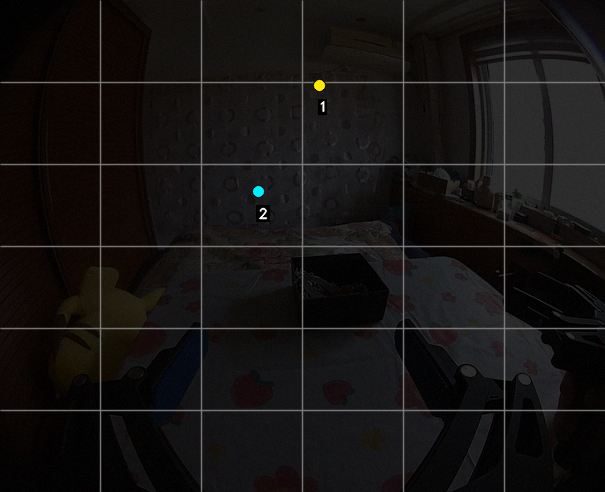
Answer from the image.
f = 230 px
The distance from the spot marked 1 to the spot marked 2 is 118.2cm.
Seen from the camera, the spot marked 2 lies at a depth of 205.6cm.
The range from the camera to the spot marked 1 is 171.4cm.
